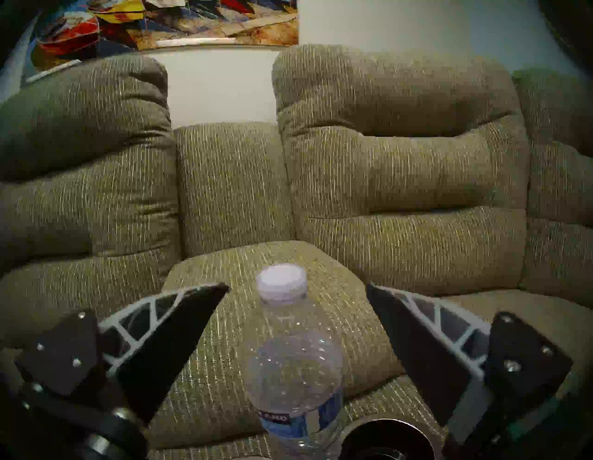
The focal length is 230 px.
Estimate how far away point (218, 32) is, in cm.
73.1
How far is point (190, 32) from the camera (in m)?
0.701
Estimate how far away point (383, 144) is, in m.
0.531
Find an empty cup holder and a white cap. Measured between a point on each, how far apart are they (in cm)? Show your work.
Empty cup holder: pixel (384, 440), depth ≈ 18.6 cm
White cap: pixel (282, 282), depth ≈ 11.9 cm
Offset across the image ≈ 21.4 cm
Depth offset = 18.6 - 11.9 = 6.7 cm
Straight-line distance = sqrt(offset across the image^2 + depth offset^2) = sqrt(21.4^2 + 6.7^2) = 22.4 cm
